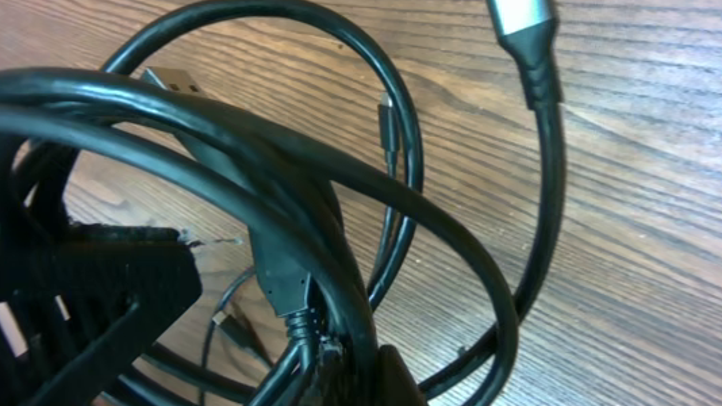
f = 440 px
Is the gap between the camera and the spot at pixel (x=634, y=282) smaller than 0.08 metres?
No.
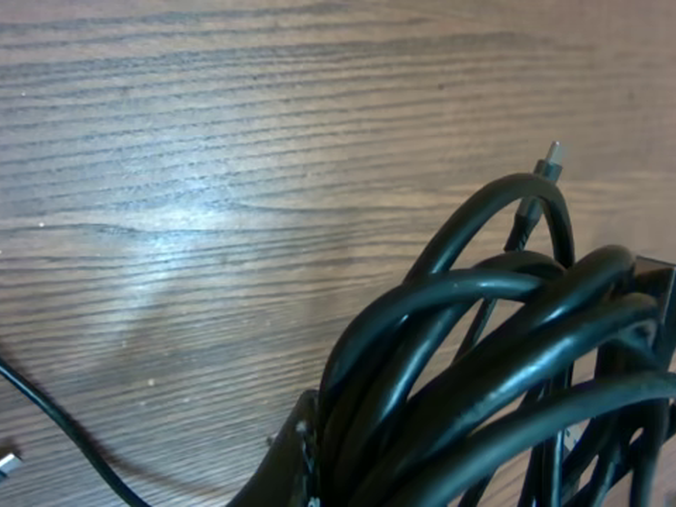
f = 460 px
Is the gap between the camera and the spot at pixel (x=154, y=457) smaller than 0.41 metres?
Yes.
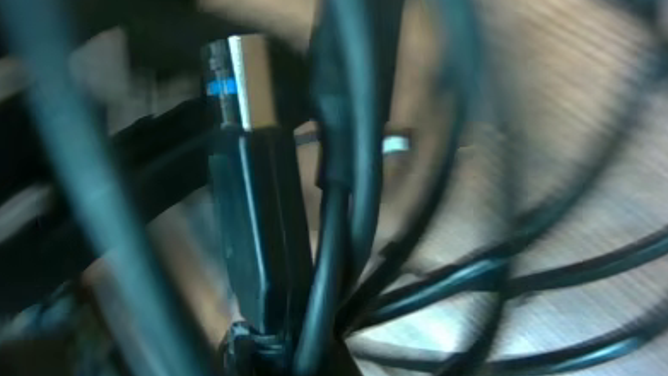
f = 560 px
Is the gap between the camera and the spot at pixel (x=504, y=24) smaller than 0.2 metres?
No.
